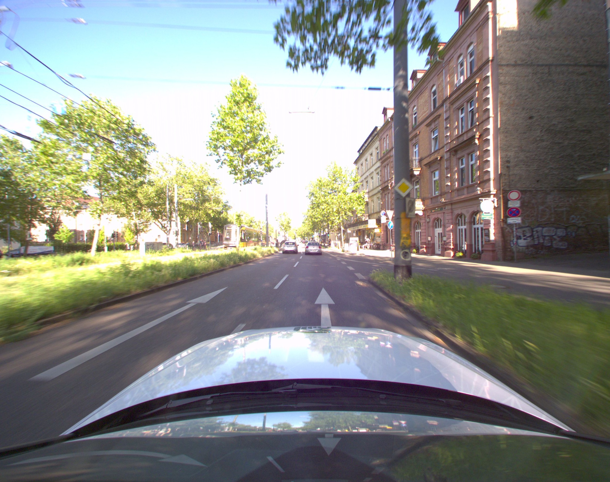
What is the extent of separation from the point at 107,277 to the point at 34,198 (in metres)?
25.1

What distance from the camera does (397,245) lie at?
27245mm

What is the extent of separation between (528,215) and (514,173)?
2.61 metres

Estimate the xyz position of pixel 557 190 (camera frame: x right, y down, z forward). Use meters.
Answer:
(15.10, -2.98, 13.86)

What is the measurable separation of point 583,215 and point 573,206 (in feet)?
2.84

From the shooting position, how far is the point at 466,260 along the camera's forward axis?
15.2 meters

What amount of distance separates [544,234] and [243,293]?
17792 millimetres

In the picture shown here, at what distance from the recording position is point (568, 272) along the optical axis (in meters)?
9.20

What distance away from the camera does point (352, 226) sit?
1582 inches

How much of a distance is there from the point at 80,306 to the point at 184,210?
177ft

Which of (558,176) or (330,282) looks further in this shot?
(558,176)

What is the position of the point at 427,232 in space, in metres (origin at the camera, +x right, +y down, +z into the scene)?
(11.00, -0.63, 21.18)

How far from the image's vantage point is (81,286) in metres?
5.46

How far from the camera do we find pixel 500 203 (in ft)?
45.1

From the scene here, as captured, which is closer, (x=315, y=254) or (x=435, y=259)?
(x=435, y=259)

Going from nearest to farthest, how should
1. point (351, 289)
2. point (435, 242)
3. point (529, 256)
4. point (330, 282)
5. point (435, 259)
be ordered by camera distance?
1. point (351, 289)
2. point (330, 282)
3. point (529, 256)
4. point (435, 259)
5. point (435, 242)

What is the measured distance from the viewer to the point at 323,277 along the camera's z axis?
949 centimetres

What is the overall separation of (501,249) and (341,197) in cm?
1811

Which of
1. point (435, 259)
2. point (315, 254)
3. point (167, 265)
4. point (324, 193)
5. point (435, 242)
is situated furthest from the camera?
point (324, 193)

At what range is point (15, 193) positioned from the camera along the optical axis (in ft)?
64.7

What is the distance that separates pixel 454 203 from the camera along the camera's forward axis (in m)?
17.5

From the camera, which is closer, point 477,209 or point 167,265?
point 167,265

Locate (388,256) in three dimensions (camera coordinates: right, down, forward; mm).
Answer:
(7457, 1540, 21485)
